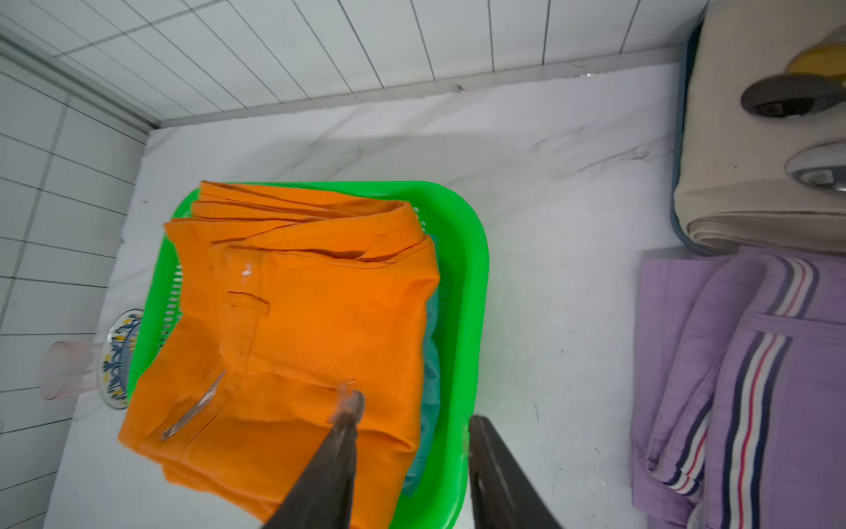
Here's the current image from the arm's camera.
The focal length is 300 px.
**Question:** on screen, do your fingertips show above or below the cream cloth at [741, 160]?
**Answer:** The fingertips appear below the cream cloth at [741, 160] in the picture.

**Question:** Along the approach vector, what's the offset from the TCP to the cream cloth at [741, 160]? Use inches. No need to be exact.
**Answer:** 7 in forward.

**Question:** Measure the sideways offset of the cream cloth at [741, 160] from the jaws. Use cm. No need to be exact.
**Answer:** My estimate is 26 cm to the right.

